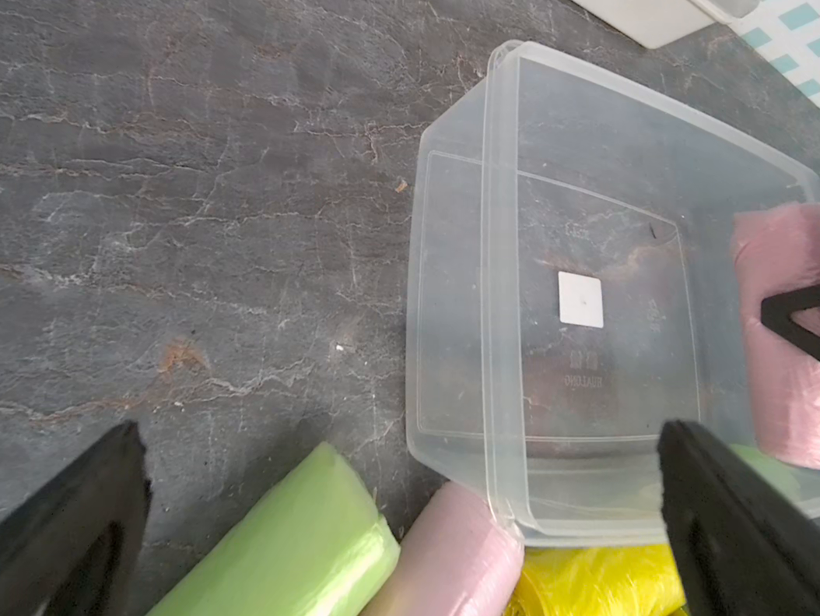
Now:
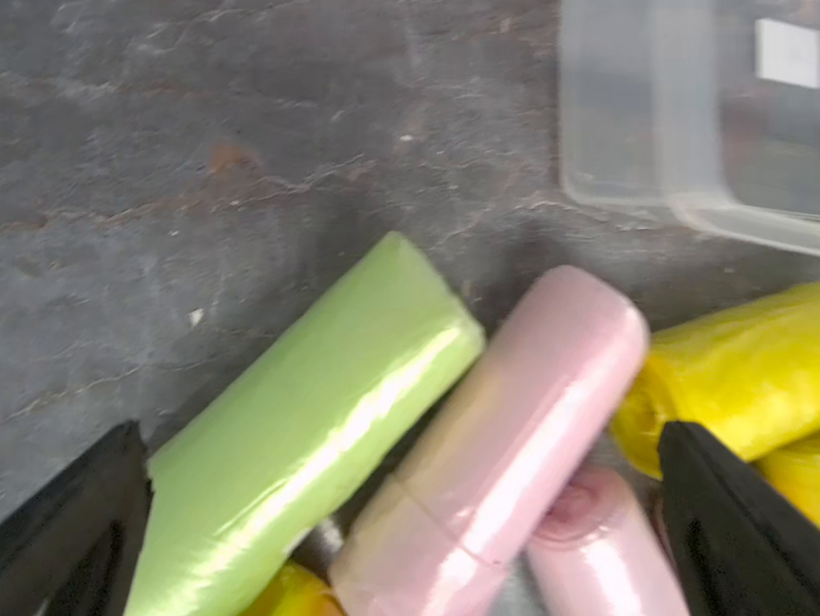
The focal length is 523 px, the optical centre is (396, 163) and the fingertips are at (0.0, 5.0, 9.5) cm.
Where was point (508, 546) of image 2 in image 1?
out of view
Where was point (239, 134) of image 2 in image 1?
[193, 335]
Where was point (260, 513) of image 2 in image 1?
out of view
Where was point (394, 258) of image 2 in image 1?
[330, 468]
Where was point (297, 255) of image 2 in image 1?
[228, 460]
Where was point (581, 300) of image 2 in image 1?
[473, 515]
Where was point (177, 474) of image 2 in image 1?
out of view
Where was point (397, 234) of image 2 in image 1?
[326, 440]
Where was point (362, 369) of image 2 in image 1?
[293, 587]
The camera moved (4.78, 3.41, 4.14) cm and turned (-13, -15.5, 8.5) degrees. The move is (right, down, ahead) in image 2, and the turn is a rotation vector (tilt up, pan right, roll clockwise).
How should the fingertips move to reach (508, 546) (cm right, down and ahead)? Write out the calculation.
Match in image 1: out of view, so can't triangulate
Estimated depth: about 17.4 cm
Right of the camera: about 3.7 cm
Down from the camera: about 12.0 cm
From the fingertips = (right, down, depth) - fingertips = (3.7, 12.0, 17.4) - (0.0, 5.0, 9.5) = (3.7, 7.0, 7.9) cm
Between the fingers? no
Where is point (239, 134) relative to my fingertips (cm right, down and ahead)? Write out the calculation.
Match in image 1: (193, 335)
Lens distortion: small
Without the rotation = (193, 335) rotated by (13, 15.5, -8.5) degrees = (365, 219)
Shift in x = 365 - 239 = 126 px
Pixels from centre = 365 - 396 = -31 px
Depth = (focal length * move right - pixels from centre * move ahead) / shift = (523 * 4.78 - (-31) * 4.14) / 126 = (2499.94 - (-128.34)) / 126 = 2628.28 / 126 = 20.9 cm
Right of the camera = (x - centre x) * depth / focal length = (239 - 396) * 20.9 / 523 = -6.3 cm
Down from the camera = (y - centre y) * depth / focal length = (134 - 163) * 20.9 / 523 = -1.2 cm
From the fingertips = (right, down, depth) - fingertips = (-6.3, -1.2, 20.9) - (0.0, 5.0, 9.5) = (-6.3, -6.2, 11.4) cm
Between the fingers? no
